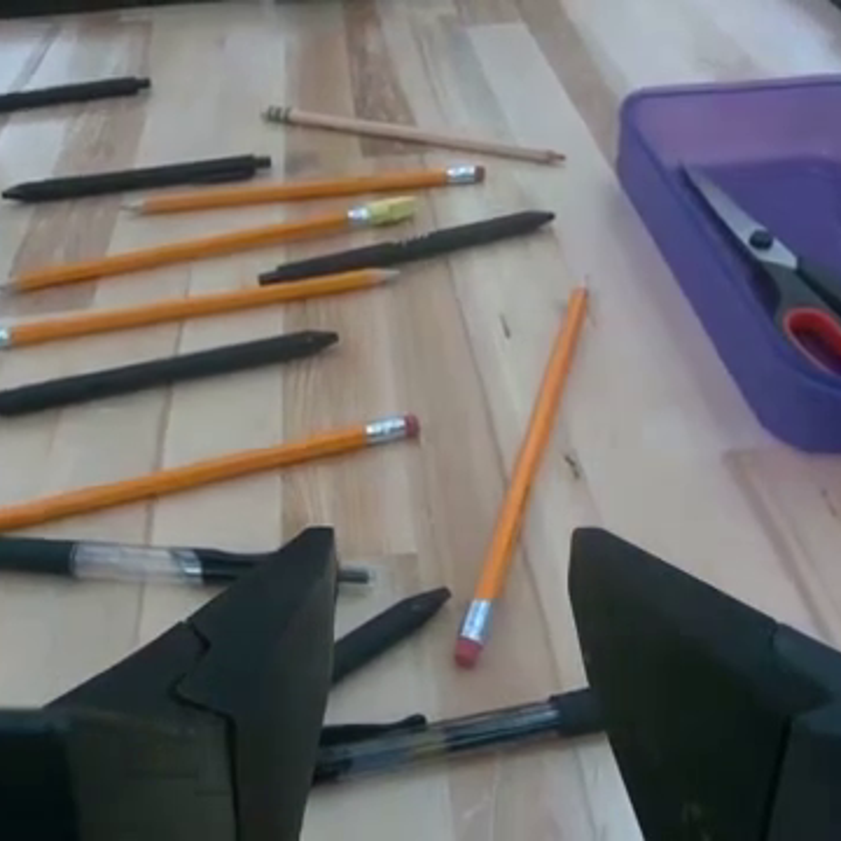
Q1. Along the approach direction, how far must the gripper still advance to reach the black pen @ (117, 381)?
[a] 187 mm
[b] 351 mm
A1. a

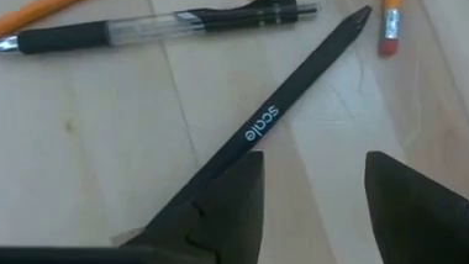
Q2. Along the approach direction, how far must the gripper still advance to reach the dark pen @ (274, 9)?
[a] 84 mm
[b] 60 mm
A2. a

